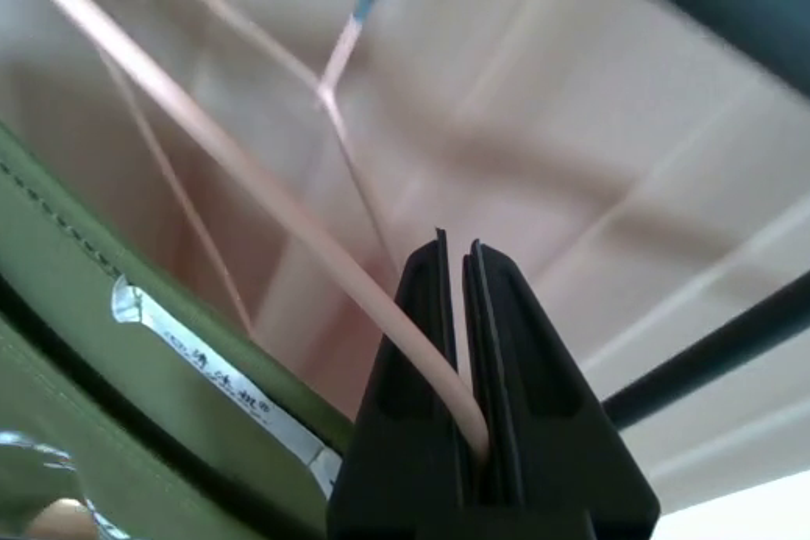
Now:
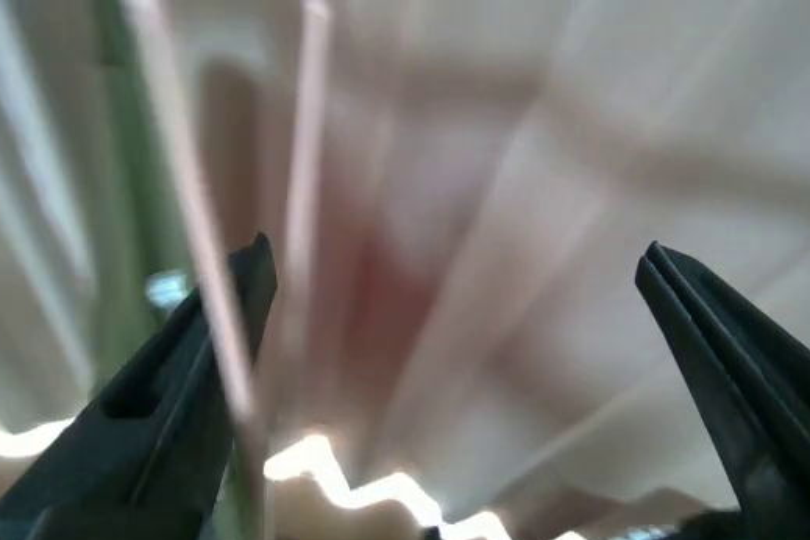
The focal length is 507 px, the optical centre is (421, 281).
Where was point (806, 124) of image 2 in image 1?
[576, 118]
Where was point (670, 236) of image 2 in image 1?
[474, 215]
